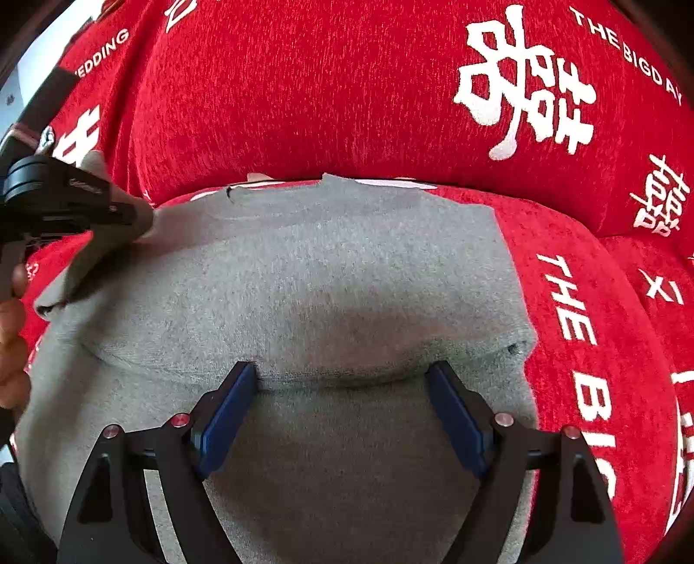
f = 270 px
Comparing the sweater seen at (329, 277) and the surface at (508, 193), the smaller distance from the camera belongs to the sweater seen at (329, 277).
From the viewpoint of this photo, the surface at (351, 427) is 10.3 cm away.
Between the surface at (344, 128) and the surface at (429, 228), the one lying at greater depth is the surface at (344, 128).
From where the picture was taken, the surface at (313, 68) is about 19.7 cm away.
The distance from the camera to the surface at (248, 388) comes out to 10.2 cm.
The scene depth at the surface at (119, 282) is 18.5 cm.
